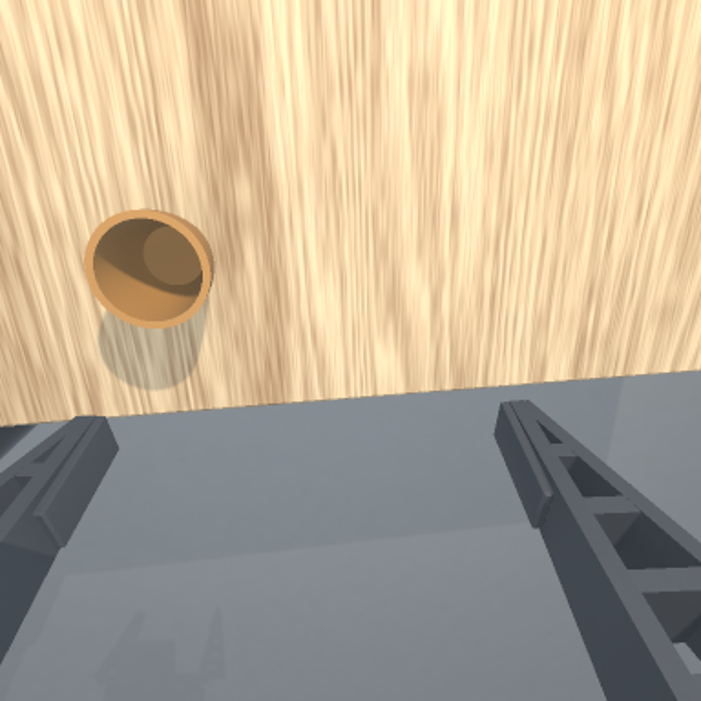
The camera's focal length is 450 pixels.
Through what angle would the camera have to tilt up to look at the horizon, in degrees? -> 68
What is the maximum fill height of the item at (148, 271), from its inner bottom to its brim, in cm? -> 3.9
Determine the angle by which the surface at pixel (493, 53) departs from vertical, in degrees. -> 90
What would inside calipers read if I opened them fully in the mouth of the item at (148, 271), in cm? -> 3.9
